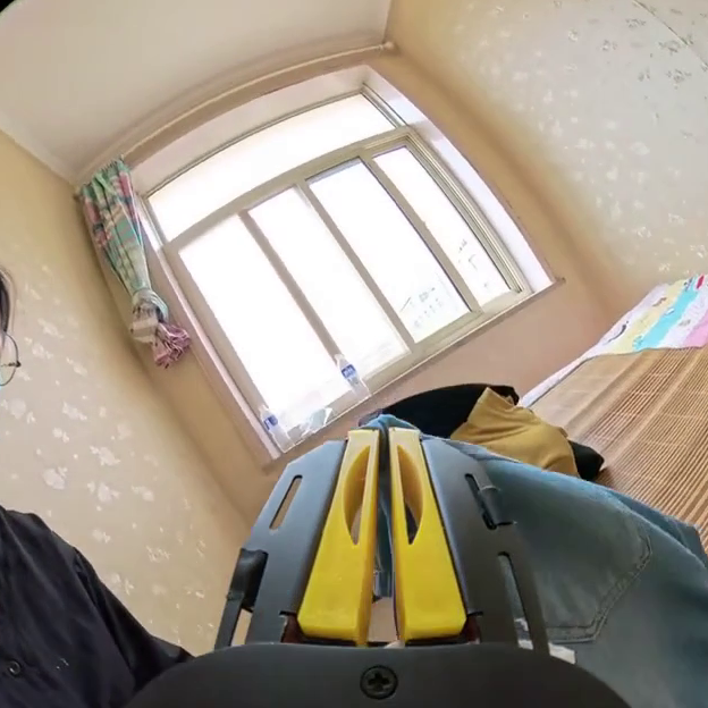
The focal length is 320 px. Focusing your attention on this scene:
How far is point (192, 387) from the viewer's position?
1.509m

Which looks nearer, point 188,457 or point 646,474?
point 646,474

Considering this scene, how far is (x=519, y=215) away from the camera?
1689 mm

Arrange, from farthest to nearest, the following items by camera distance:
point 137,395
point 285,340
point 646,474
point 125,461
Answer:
point 285,340
point 137,395
point 125,461
point 646,474

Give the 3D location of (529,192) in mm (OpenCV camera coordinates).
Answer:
(1043, -1072, 1730)

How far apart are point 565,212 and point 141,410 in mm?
2450

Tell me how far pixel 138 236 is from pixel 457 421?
5.961ft

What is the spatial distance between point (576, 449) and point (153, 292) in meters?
1.794

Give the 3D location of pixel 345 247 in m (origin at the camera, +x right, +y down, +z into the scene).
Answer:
(-0.054, -0.619, 1.847)

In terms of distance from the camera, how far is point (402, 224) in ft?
6.290

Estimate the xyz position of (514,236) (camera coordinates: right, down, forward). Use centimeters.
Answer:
(92.6, -74.7, 173.9)

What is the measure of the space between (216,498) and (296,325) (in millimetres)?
991

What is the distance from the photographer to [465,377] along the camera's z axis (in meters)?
1.509

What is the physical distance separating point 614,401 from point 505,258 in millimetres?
1432

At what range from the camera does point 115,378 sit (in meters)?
1.187

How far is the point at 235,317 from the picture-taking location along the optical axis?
175.9 cm

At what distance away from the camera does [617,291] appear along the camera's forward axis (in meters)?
1.474

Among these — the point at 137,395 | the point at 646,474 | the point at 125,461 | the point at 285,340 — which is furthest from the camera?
the point at 285,340

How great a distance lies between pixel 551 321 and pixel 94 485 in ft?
6.977

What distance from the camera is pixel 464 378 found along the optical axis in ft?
4.944

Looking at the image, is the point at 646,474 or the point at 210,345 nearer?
the point at 646,474

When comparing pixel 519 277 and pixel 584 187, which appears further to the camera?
pixel 519 277

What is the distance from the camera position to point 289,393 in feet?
5.503
